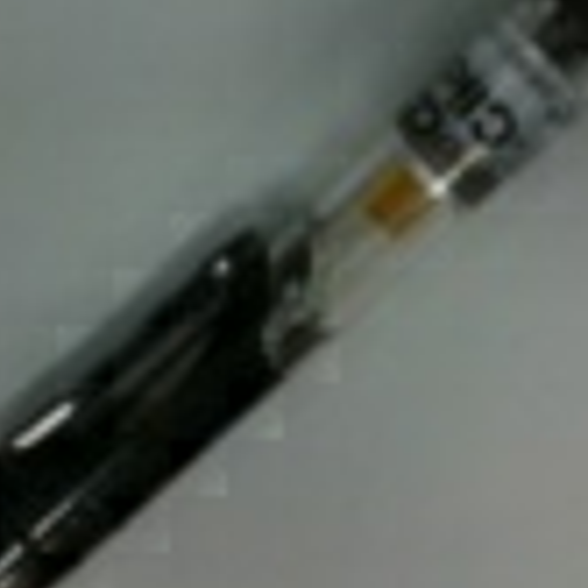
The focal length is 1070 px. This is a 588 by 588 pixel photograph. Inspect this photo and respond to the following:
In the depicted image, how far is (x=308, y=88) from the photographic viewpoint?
0.366 feet

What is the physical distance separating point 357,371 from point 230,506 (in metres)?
0.024

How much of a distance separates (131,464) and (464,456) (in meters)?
0.039

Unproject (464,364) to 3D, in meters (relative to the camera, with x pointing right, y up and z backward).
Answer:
(0.019, -0.008, -0.121)

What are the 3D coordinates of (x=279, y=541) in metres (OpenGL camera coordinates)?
(-0.002, -0.031, -0.131)

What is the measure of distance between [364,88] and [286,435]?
0.041 m

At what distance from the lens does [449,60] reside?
0.109 meters

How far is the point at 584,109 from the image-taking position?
0.330ft

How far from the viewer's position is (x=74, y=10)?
0.110 meters

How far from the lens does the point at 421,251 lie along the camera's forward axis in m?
0.117

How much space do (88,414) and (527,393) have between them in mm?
50

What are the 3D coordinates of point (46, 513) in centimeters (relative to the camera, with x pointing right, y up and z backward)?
(-2.8, -2.5, -11.9)

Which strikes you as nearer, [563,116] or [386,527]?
[563,116]

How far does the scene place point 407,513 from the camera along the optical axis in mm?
129

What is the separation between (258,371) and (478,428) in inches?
1.14

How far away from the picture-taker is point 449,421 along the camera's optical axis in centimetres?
12.4

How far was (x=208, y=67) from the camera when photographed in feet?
0.365

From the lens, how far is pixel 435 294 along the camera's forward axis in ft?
0.389

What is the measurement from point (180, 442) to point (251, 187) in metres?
0.029
